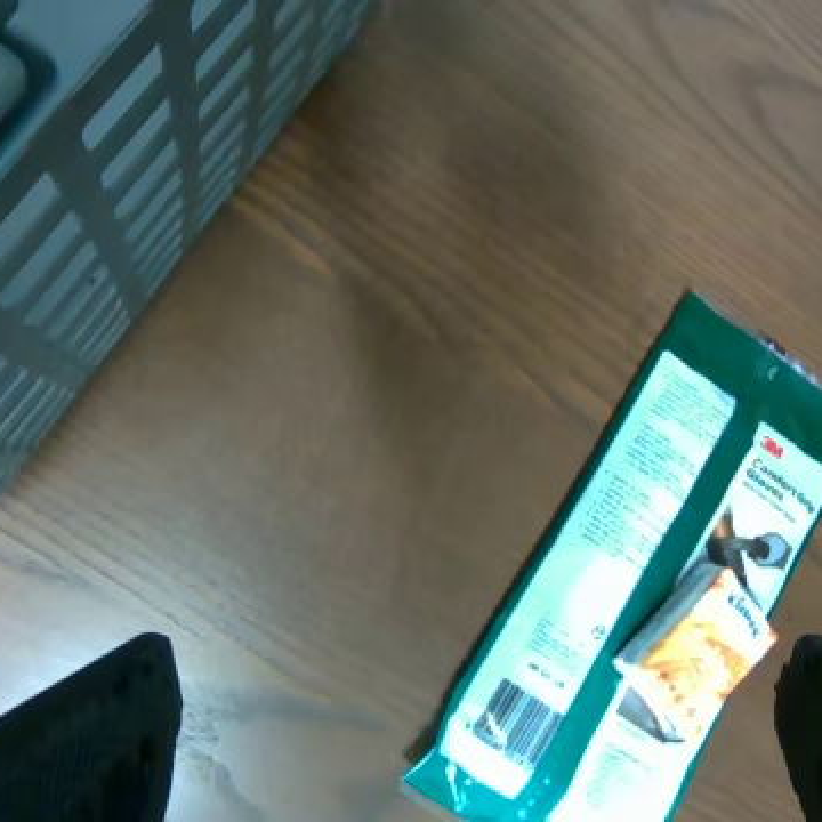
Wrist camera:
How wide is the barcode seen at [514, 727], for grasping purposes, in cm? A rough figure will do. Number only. 4
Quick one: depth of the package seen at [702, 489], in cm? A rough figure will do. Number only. 40
